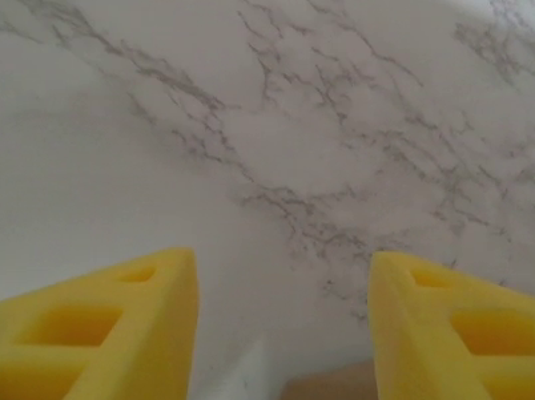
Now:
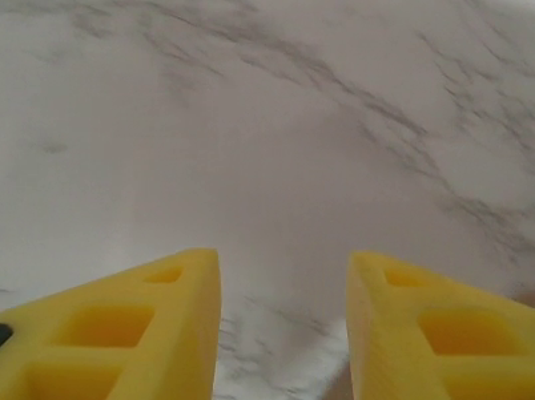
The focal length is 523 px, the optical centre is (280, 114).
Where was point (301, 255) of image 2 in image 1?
hidden
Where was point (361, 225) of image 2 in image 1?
[128, 240]
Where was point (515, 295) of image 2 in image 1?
[323, 296]
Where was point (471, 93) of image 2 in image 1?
[281, 51]
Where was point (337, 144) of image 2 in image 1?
[94, 128]
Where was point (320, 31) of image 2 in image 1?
out of view
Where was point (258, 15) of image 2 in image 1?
out of view
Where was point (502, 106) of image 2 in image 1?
[316, 67]
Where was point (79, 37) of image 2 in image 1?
out of view
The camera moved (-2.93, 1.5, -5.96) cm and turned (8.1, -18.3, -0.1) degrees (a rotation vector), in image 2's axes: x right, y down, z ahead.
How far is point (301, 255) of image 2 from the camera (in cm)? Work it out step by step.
Same point in image 1: hidden, so can't triangulate
Depth by eye ≈ 20.5 cm
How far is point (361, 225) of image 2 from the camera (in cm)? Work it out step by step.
Same point in image 1: (128, 240)
Lens distortion: small
Without the rotation = (128, 240) rotated by (-8.1, 18.3, 0.1) degrees = (296, 315)
Disparity in y = 315 − 225 = 90 px
Pixels from centre = 315 − 114 = 201 px
Depth = (focal length × move down − pixels from centre × move ahead) ÷ disparity = (523 × 1.5 − 201 × (-5.96)) ÷ 90 = (784.5 − (-1197.96)) ÷ 90 = 1982.46 ÷ 90 = 22.0 cm
